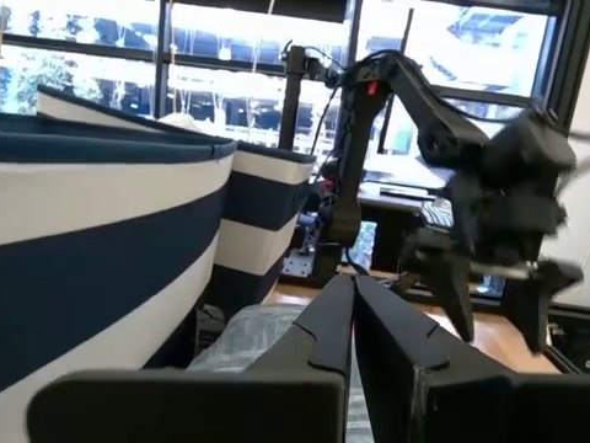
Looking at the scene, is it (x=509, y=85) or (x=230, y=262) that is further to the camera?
(x=509, y=85)

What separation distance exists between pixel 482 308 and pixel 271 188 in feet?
1.699

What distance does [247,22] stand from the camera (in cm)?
271.1

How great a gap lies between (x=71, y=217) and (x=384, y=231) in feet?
3.231

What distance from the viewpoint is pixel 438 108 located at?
0.506 m

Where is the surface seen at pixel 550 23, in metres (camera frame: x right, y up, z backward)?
(1.818, 1.406, -2.768)

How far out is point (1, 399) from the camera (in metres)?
0.168

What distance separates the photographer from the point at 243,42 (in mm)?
2747

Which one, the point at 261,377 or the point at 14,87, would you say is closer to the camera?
the point at 261,377

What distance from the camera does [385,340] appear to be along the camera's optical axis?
0.231ft

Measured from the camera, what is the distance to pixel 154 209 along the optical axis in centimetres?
23.4

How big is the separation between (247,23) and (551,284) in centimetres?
277.6

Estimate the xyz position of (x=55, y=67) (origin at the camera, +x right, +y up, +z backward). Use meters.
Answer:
(-1.712, 1.106, -2.884)

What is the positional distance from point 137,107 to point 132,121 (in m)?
2.687

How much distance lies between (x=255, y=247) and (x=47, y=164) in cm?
40.1

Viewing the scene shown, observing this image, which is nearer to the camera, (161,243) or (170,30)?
(161,243)

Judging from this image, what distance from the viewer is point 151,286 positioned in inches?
11.00

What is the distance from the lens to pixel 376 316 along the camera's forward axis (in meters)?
0.077

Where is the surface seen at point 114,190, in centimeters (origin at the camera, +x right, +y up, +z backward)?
(-8.6, 1.5, -19.1)

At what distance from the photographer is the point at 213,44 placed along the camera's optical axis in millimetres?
2769

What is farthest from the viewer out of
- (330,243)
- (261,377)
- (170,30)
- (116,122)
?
(170,30)

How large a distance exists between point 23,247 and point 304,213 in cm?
62.4

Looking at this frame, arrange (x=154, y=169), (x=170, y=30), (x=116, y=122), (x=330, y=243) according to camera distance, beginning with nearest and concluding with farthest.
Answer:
(x=154, y=169)
(x=116, y=122)
(x=330, y=243)
(x=170, y=30)
